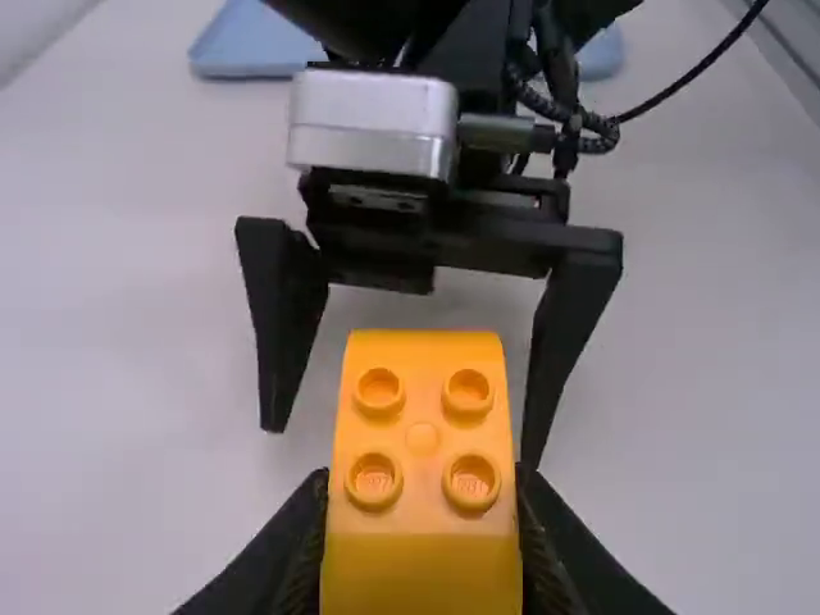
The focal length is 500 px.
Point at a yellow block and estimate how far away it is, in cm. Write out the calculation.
Position in the image: (423, 528)
Endpoints: (331, 472), (514, 472)
Apparent span = 514 - 331 = 183 px
Real span ≈ 3.2 cm
Depth = focal length · real span / apparent span = 500 · 3.2 / 183 = 8.7 cm
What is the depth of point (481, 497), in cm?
8.6
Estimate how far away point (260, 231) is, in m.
0.177
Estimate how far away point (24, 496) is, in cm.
21.3
